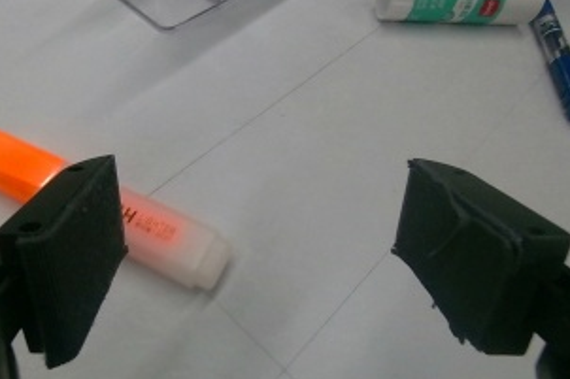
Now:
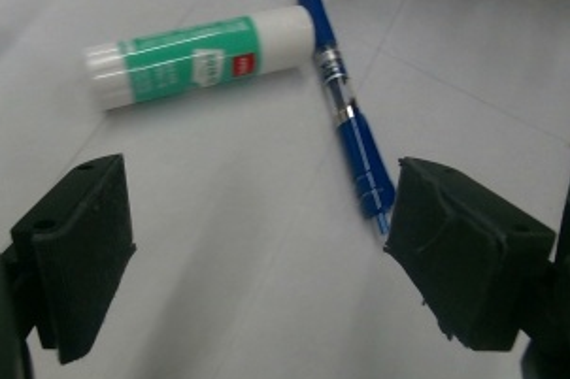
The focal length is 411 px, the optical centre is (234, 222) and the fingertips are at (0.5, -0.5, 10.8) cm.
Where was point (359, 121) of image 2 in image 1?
[568, 58]
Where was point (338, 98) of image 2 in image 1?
[553, 45]
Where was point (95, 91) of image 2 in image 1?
out of view
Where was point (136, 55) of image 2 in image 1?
out of view
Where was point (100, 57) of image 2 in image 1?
out of view
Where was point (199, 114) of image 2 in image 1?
[444, 38]
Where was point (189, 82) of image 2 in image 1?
[450, 9]
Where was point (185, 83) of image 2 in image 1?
[447, 10]
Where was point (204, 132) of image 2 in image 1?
[447, 48]
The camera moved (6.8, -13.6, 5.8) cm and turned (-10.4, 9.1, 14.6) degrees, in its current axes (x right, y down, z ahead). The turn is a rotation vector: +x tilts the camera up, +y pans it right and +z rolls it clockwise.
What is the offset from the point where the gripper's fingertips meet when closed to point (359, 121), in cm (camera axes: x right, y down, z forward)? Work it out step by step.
Match in image 1: (568, 58)
Lens distortion: small
Without the rotation = (568, 58) rotated by (10.4, -9.1, -14.6) degrees = (441, -87)
Shift in y = -87 - 121 = -208 px
Pixels from centre = -87 - 222 = -309 px
Depth = (focal length * move down - pixels from centre * move ahead) / shift = (411 * (-13.6) - (-309) * 5.8) / (-208) = (-5589.6 - (-1792.2)) / (-208) = -3797.4 / (-208) = 18.3 cm
Right of the camera = (x - centre x) * depth / focal length = (359 - 234) * 18.3 / 411 = 5.6 cm
Down from the camera = (y - centre y) * depth / focal length = (121 - 222) * 18.3 / 411 = -4.5 cm
From the fingertips = (right, down, depth) - fingertips = (5.6, -4.5, 18.3) - (0.5, -0.5, 10.8) = (5.1, -4.0, 7.5) cm
Between the fingers? no
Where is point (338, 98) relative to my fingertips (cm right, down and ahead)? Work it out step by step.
Match in image 1: (553, 45)
Lens distortion: small
Without the rotation = (553, 45) rotated by (10.4, -9.1, -14.6) degrees = (426, -99)
Shift in y = -99 - 98 = -197 px
Pixels from centre = -99 - 222 = -321 px
Depth = (focal length * move down - pixels from centre * move ahead) / shift = (411 * (-13.6) - (-321) * 5.8) / (-197) = (-5589.6 - (-1861.8)) / (-197) = -3727.8 / (-197) = 18.9 cm
Right of the camera = (x - centre x) * depth / focal length = (338 - 234) * 18.9 / 411 = 4.8 cm
Down from the camera = (y - centre y) * depth / focal length = (98 - 222) * 18.9 / 411 = -5.7 cm
From the fingertips = (right, down, depth) - fingertips = (4.8, -5.7, 18.9) - (0.5, -0.5, 10.8) = (4.3, -5.2, 8.1) cm
Between the fingers? no
